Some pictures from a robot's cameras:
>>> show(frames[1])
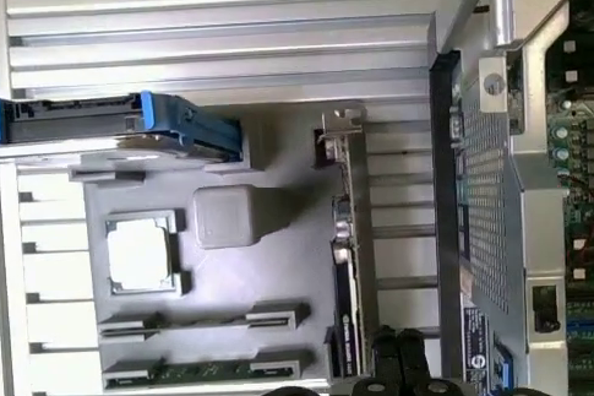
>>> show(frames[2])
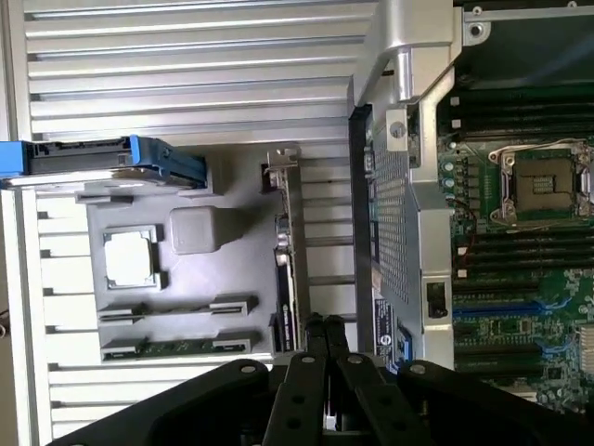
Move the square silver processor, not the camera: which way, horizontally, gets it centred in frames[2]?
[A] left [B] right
B
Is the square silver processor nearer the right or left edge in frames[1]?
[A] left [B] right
A
